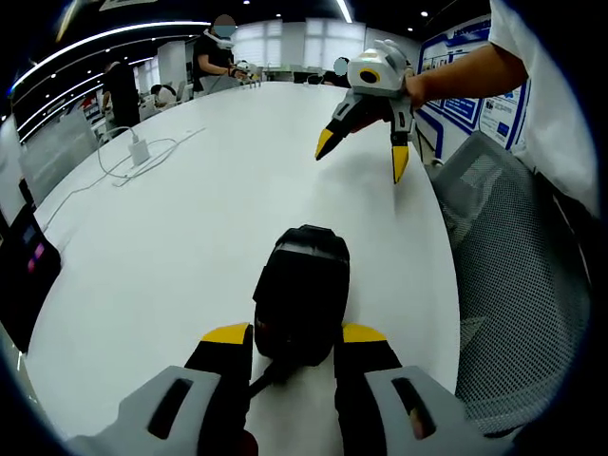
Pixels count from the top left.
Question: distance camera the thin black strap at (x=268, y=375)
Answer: 118mm

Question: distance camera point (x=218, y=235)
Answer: 215mm

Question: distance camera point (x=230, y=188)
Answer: 274mm

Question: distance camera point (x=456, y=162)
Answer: 279mm

